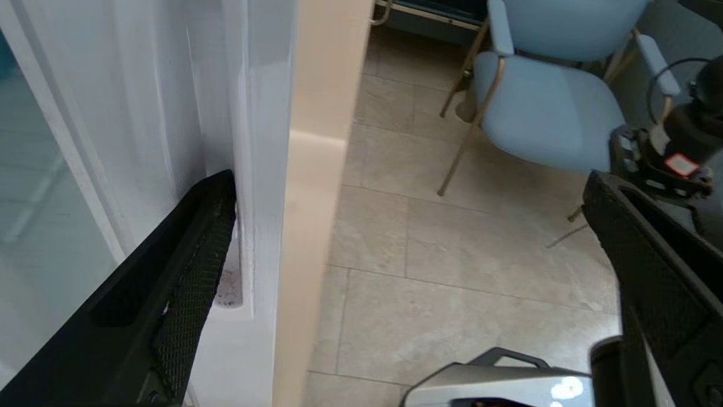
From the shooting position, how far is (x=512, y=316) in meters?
1.46

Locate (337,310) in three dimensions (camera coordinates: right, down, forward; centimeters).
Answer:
(-6.7, 30.6, 132.3)

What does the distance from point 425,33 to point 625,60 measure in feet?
2.65

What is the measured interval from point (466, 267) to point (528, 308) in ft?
0.79

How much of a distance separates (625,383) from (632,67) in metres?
1.46

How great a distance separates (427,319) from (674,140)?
90.8 centimetres

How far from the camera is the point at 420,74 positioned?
211.8 cm

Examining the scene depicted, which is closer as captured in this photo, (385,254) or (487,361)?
(487,361)

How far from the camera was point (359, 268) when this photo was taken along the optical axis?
142.2 cm

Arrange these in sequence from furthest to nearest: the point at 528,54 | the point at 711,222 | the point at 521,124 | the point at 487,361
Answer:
the point at 528,54, the point at 521,124, the point at 487,361, the point at 711,222

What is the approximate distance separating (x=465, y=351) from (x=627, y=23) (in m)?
1.24

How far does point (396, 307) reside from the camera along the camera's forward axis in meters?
1.37

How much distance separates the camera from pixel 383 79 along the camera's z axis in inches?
79.68

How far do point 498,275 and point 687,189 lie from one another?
3.116 feet

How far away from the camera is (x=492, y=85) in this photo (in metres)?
1.31

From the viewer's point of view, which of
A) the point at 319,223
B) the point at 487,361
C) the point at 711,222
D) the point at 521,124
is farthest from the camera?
the point at 521,124

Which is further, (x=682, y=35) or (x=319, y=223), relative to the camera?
(x=682, y=35)

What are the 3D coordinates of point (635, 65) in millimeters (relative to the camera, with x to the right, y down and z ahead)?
(977, -493, 1606)

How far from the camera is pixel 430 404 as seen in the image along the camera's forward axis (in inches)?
39.68

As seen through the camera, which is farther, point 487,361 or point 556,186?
point 556,186

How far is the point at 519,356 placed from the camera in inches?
44.19

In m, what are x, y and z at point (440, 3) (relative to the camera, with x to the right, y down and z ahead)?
(0.345, -0.878, 2.006)

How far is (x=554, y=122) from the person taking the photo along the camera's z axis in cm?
144.6
